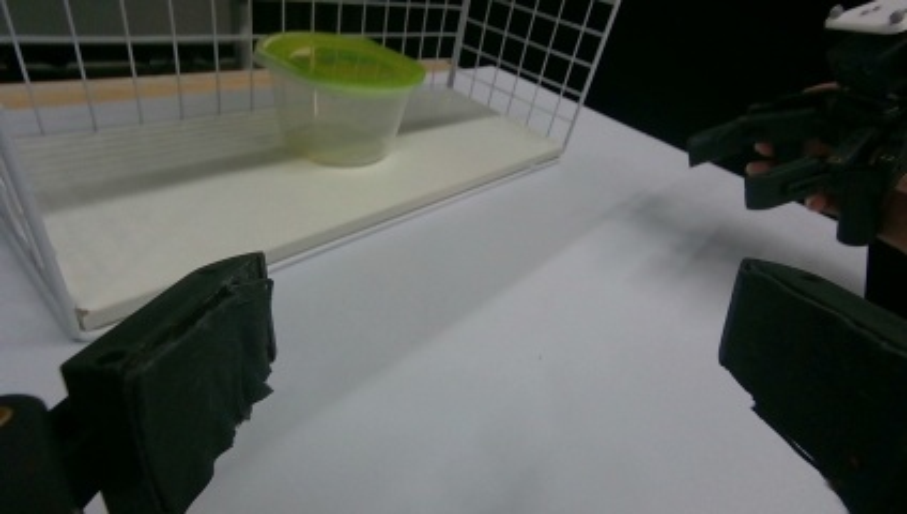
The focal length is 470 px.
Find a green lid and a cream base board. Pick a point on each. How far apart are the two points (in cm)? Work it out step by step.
Green lid: at (341, 61), depth ≈ 33.6 cm
Cream base board: at (268, 193), depth ≈ 27.2 cm
Offset across the image ≈ 10.9 cm
Depth offset = 33.6 - 27.2 = 6.4 cm
Total distance = √(offset across the image² + depth offset²) = √(10.9² + 6.4²) = 12.6 cm
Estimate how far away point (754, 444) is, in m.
0.222
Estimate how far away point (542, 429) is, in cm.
20.2
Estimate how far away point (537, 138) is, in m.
0.448
